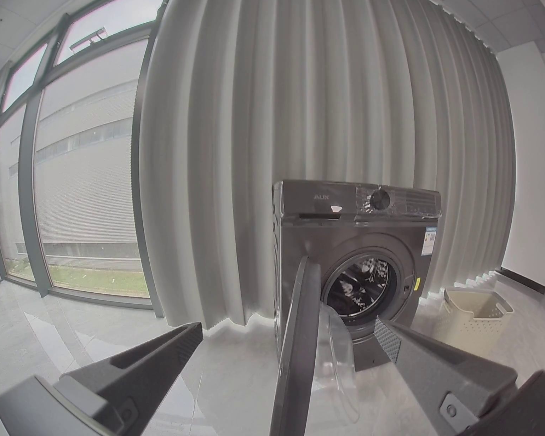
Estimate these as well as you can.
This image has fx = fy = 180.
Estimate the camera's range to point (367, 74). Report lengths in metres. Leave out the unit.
0.830
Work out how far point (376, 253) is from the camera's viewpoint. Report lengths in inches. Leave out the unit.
20.9
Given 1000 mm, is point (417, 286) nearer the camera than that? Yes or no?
yes
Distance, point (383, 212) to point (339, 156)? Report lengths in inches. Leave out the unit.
21.2
